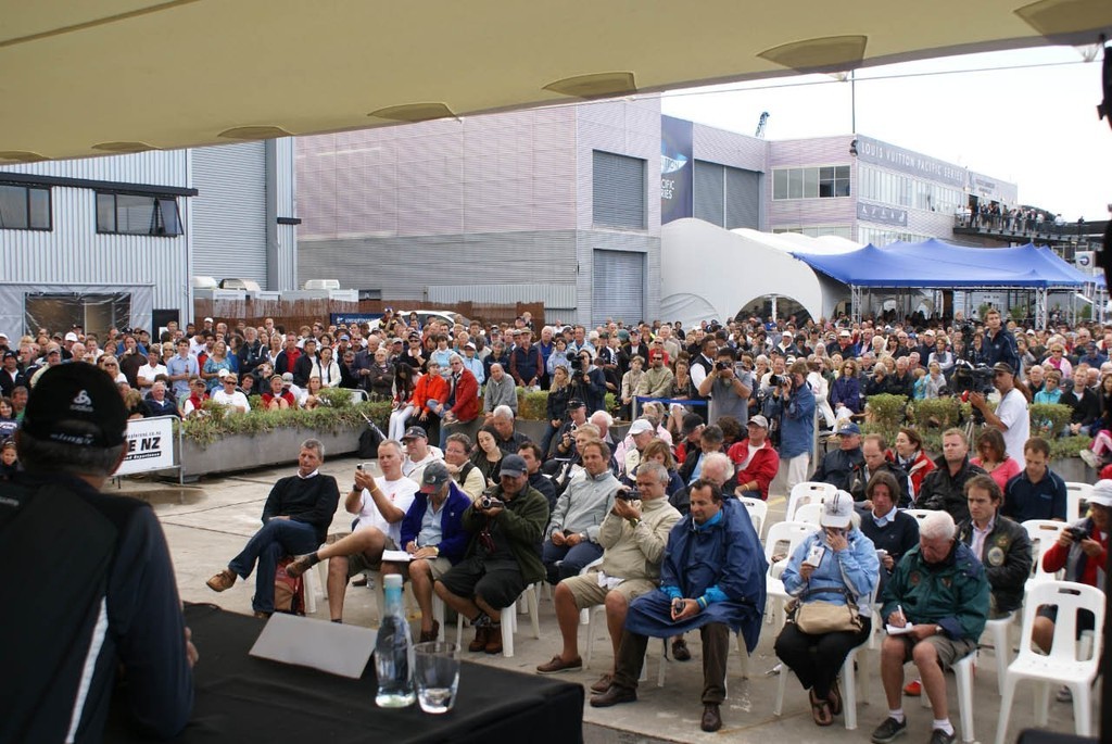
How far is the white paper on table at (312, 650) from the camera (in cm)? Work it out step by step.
Edge pixels: (260, 631), (372, 655)
Physical size ~ 26.9 cm
Apparent size = sqrt((372 - 260)**2 + (655 - 631)**2) = 115 px
Focal length ~ 1040 px
Depth = focal length * physical size / apparent size = 1040 * 26.9 / 115 = 243.3 cm
